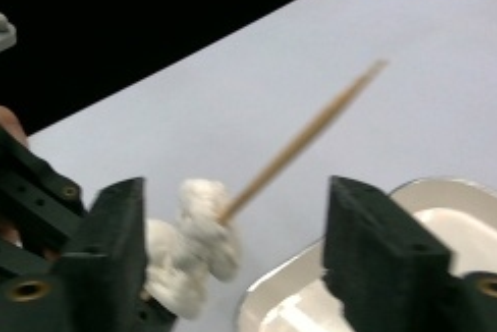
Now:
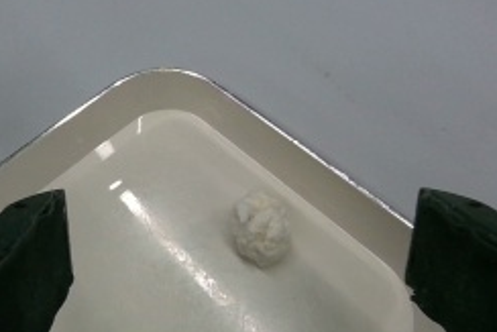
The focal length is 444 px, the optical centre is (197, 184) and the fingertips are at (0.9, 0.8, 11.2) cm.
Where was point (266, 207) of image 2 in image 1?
out of view
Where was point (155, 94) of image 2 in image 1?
[431, 196]
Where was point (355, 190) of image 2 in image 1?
out of view
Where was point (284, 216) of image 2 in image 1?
out of view
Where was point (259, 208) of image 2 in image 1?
out of view
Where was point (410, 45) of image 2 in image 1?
out of view
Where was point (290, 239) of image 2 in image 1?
out of view
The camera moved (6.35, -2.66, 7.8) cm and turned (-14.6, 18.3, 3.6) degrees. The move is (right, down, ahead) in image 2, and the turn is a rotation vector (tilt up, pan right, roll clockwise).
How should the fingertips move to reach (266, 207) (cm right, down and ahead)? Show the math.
Same point in image 1: out of view, so can't triangulate
Estimated depth ≈ 14.5 cm
Right of the camera = (x - centre x) · depth / focal length = (266 - 197) · 14.5 / 444 = 2.3 cm
Down from the camera = (y - centre y) · depth / focal length = (207 - 184) · 14.5 / 444 = 0.8 cm
Offset = (right, down, depth) - fingertips = (2.3, 0.8, 14.5) - (0.9, 0.8, 11.2) = (1.4, 0.0, 3.3) cm
Between the fingers? no
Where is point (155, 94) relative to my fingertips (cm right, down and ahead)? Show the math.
Same point in image 1: (431, 196)
Lens distortion: small
Corrected for the turn = (431, 196) rotated by (14.6, -18.3, -3.6) degrees = (271, 75)
Parallax in x = 271 - 155 = 116 px
Pixels from centre = 271 - 197 = 74 px
Depth = (focal length · move right - pixels from centre · move ahead) / parallax = (444 · 6.35 - 74 · 7.8) / 116 = (2819.4 - 577.2) / 116 = 2242.2 / 116 = 19.3 cm
Right of the camera = (x - centre x) · depth / focal length = (155 - 197) · 19.3 / 444 = -1.8 cm
Down from the camera = (y - centre y) · depth / focal length = (94 - 184) · 19.3 / 444 = -3.9 cm
Offset = (right, down, depth) - fingertips = (-1.8, -3.9, 19.3) - (0.9, 0.8, 11.2) = (-2.7, -4.7, 8.1) cm
Between the fingers? no
